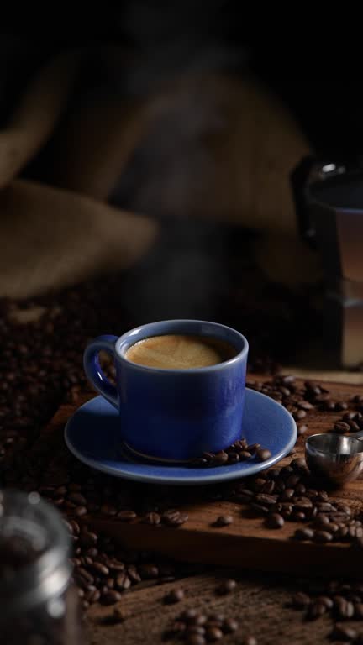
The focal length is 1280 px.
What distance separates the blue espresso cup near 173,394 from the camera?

68.7 cm

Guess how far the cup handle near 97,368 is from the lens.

74.1 cm

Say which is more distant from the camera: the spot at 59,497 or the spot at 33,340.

the spot at 33,340

